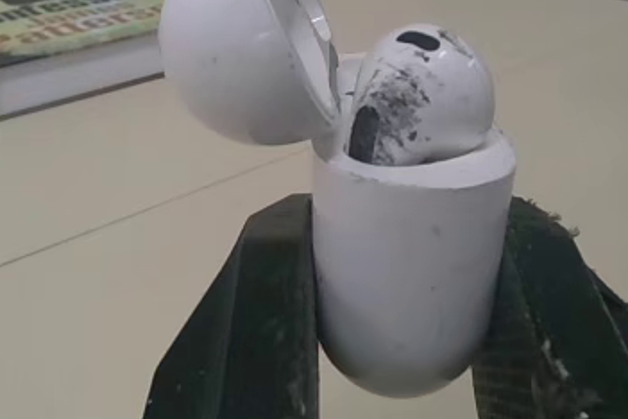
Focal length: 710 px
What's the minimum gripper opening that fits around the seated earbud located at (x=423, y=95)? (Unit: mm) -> 14 mm
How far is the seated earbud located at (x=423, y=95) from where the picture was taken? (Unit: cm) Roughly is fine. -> 7 cm
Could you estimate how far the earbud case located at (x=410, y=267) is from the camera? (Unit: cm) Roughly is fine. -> 7 cm
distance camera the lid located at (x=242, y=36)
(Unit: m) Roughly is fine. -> 0.06 m
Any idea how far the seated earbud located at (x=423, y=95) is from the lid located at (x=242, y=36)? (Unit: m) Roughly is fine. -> 0.02 m
